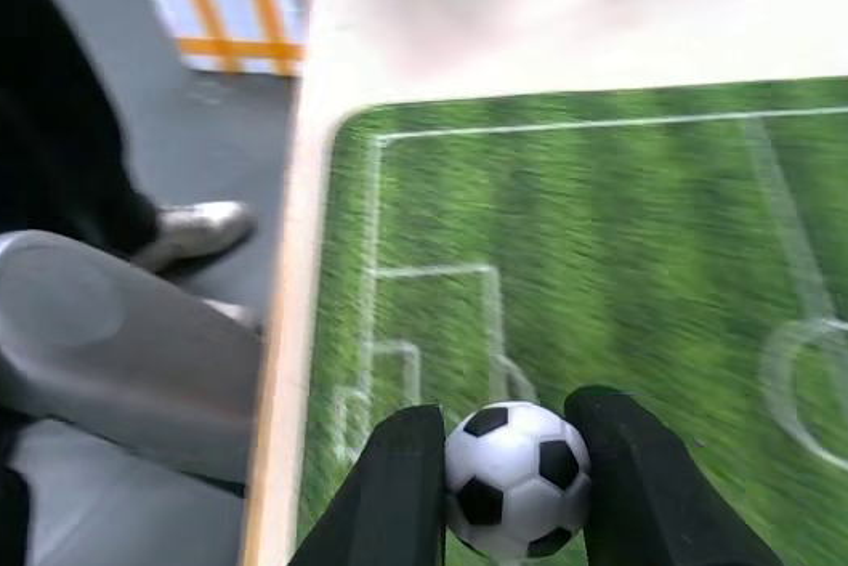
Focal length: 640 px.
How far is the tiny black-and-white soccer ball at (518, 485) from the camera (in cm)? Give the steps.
Real span ≈ 2.1 cm
Opposite edges: (518, 401), (518, 561)
Apparent span = 561 - 401 = 160 px
Distance from the camera = focal length · real span / apparent span = 640 · 2.1 / 160 = 8.4 cm
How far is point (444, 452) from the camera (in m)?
0.084
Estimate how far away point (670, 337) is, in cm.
14.2
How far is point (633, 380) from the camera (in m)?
0.138
